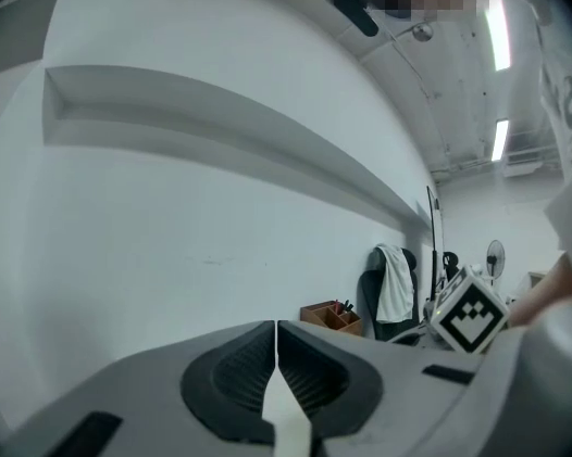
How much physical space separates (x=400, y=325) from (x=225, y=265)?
1.053 meters

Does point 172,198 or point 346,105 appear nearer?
point 172,198

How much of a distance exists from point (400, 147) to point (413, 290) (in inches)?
50.31

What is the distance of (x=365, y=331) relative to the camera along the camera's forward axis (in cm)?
91.3

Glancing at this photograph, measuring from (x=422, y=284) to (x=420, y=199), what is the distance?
120.6 centimetres

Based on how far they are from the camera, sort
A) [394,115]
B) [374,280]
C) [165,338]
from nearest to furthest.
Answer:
[165,338] < [374,280] < [394,115]

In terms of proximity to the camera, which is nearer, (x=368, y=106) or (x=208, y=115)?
(x=208, y=115)

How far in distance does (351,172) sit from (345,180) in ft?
0.325

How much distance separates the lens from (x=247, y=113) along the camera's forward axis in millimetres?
447

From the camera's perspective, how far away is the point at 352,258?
0.859 metres

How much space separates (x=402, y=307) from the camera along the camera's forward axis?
0.774m

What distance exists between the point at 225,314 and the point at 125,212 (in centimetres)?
40.6

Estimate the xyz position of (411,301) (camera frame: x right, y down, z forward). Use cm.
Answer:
(75.3, 42.0, 80.2)

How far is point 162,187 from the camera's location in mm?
380

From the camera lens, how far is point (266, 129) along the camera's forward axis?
527 mm

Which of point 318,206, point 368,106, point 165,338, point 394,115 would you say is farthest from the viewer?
point 394,115

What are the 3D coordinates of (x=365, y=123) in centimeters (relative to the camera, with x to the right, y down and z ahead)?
(48.8, -63.7, 86.0)

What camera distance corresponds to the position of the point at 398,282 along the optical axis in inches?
32.71

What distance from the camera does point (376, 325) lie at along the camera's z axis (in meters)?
0.768

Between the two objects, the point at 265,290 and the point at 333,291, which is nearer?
the point at 265,290

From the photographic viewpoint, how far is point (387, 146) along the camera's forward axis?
1.041 meters

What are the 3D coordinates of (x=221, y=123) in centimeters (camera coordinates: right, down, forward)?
(-21.3, -36.3, 48.1)

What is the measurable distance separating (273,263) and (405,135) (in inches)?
90.38
